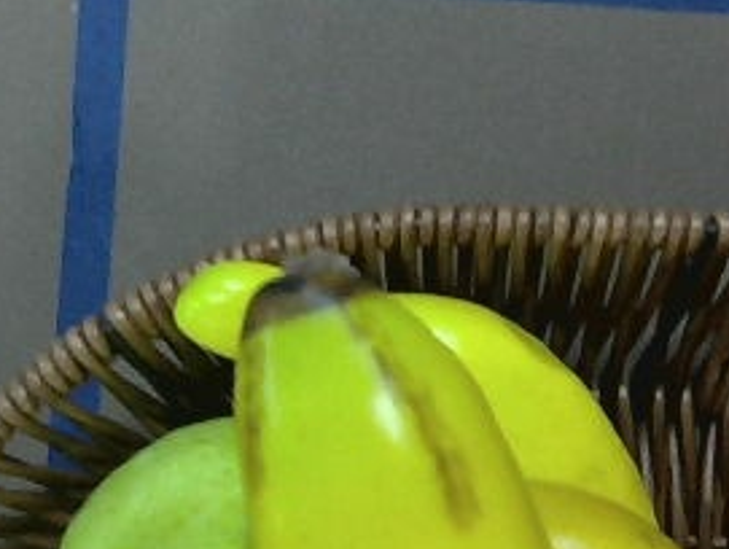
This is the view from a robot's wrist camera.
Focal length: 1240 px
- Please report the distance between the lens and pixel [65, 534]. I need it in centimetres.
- roughly 21.2 cm
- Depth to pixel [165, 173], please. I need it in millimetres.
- roughly 249 mm
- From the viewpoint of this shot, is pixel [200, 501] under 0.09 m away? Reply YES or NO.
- NO
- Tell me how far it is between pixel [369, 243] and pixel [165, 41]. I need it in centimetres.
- roughly 7.0 cm
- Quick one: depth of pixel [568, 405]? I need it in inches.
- roughly 8.0 in
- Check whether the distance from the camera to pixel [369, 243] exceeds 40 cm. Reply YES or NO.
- NO
